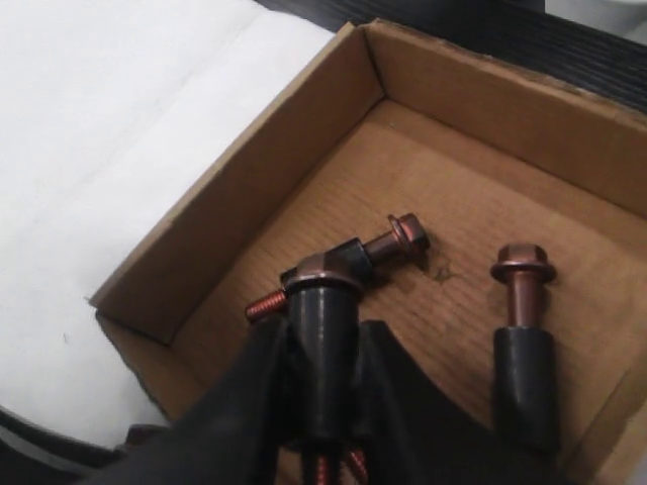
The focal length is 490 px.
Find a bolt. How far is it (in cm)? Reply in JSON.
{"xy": [522, 267], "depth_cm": 16.5}
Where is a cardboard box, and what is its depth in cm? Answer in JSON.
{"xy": [400, 121], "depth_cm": 22.8}
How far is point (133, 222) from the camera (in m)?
0.246
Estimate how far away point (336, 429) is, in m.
0.096
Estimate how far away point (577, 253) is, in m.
0.179
